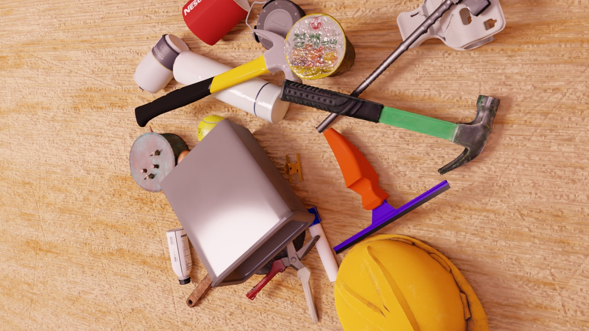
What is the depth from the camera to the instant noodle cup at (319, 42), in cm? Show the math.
Edges: (284, 47), (353, 48)
Real span across the line of sight ≈ 11.2 cm
Apparent span = √((353 - 284)² + (48 - 47)²) = 69 px
Focal length ≈ 420 px
Depth = focal length × real span / apparent span = 420 × 11.2 / 69 = 68.2 cm
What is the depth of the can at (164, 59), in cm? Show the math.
Edges: (181, 39), (141, 89)
Real span across the line of sight ≈ 12.7 cm
Apparent span = √((181 - 141)² + (89 - 39)²) = 64 px
Depth = focal length × real span / apparent span = 420 × 12.7 / 64 = 83.3 cm
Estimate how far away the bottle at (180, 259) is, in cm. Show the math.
Edges: (176, 228), (185, 284)
Real span across the line of sight ≈ 11.8 cm
Apparent span = √((185 - 176)² + (284 - 228)²) = 57 px
Depth = focal length × real span / apparent span = 420 × 11.8 / 57 = 86.9 cm
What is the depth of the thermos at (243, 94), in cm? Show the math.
Edges: (174, 60), (288, 109)
Real span across the line of sight ≈ 23.0 cm
Apparent span = √((288 - 174)² + (109 - 60)²) = 124 px
Depth = focal length × real span / apparent span = 420 × 23.0 / 124 = 77.9 cm
